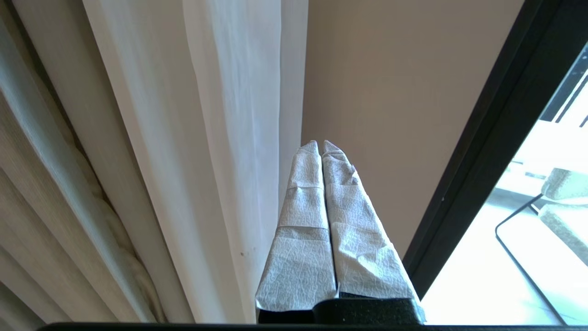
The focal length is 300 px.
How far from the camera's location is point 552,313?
4.443 ft

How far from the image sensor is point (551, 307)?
1.374 metres

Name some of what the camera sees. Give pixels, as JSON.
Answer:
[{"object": "thick beige drape", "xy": [41, 206]}, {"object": "sheer white curtain", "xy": [220, 115]}, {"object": "tan wall strip", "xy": [390, 91]}]
